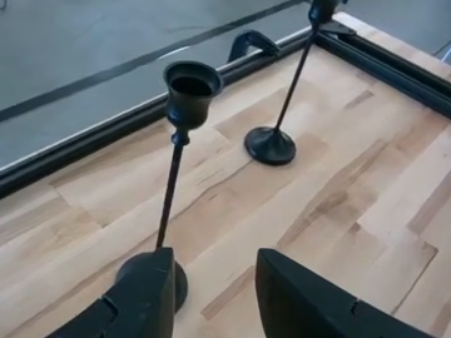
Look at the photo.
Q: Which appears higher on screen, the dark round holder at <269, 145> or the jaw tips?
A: The dark round holder at <269, 145>.
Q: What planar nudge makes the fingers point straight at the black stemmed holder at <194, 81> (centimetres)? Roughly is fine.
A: 0 cm left; 4 cm up.
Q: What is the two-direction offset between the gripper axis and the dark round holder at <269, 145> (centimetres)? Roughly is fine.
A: 11 cm right; 6 cm down.
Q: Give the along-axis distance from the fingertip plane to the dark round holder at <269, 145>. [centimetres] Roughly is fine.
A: 42 cm.
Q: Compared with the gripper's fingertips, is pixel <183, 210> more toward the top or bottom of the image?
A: Top.
